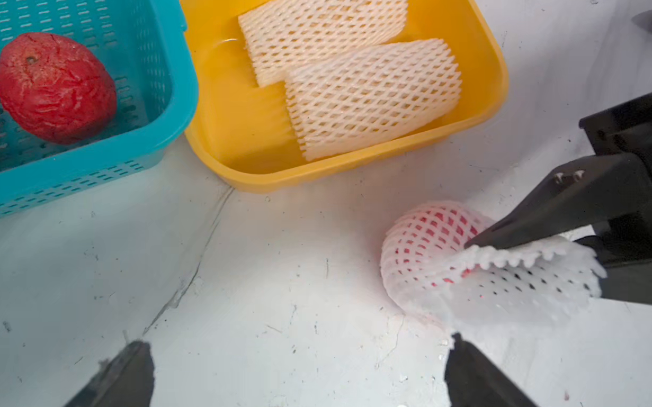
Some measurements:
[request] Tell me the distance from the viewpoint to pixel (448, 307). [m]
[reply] Approximately 0.179 meters.
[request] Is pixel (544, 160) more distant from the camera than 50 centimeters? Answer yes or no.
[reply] no
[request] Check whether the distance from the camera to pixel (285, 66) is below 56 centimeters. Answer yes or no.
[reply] yes
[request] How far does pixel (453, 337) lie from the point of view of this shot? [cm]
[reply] Maybe 27.7 centimeters.
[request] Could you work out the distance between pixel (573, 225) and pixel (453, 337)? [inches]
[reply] Straight line: 5.5 inches.
